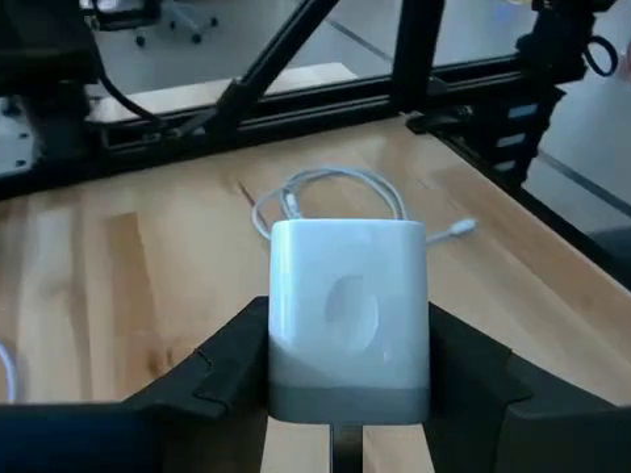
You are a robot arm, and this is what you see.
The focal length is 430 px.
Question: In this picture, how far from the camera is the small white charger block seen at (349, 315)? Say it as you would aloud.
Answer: eight centimetres

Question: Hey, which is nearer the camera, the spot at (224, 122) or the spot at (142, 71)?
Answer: the spot at (224, 122)

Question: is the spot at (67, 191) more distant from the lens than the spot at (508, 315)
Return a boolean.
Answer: true

